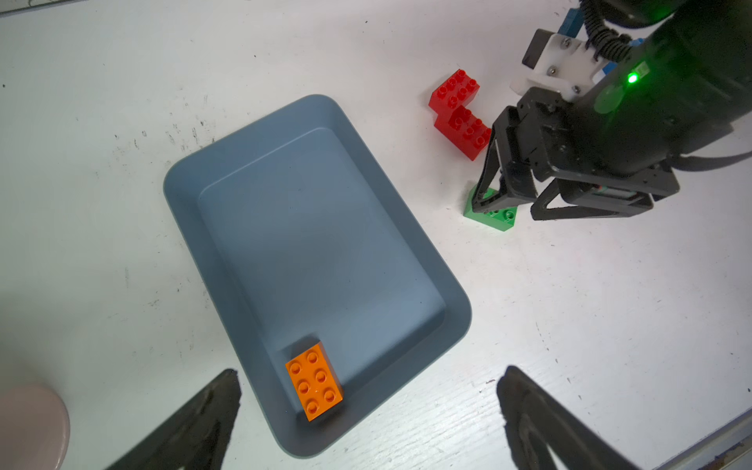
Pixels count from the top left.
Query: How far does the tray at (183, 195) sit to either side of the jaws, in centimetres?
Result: 18.7 cm to the left.
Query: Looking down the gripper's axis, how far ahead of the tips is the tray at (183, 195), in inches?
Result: About 7.4 in, forward only.
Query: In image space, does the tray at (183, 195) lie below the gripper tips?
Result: No.
